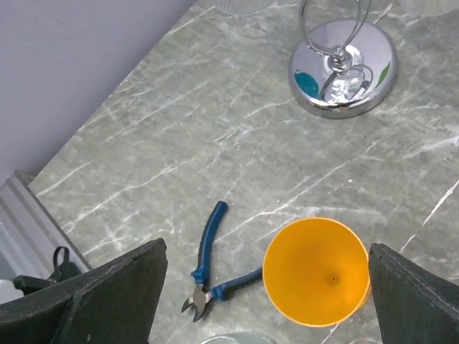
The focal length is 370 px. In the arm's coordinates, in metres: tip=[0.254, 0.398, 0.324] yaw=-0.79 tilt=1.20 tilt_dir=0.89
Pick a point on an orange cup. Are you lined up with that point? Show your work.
Orange cup: at (317, 283)
Where the gripper would land if lowered vertically: (341, 295)
Error right in the picture ≈ -0.023 m
Error up in the picture ≈ 0.013 m
Picture right, in the arm's axes = (cos(yaw), sin(yaw)) = (cos(-0.79), sin(-0.79)) = (0.704, -0.710)
Picture up, in the arm's axes = (-sin(yaw), cos(yaw)) = (0.710, 0.704)
Move = error right × picture right + error up × picture up = -0.023 × (0.704, -0.710) + 0.013 × (0.710, 0.704) = (-0.007, 0.025) m
Goal = tip + move = (0.254, 0.398) + (-0.007, 0.025) = (0.247, 0.423) m
Distance to move = √((-0.007)² + 0.025²) = 0.026 m
Lined up (within 0.02 m)? 0.026 ≥ 0.02, so no
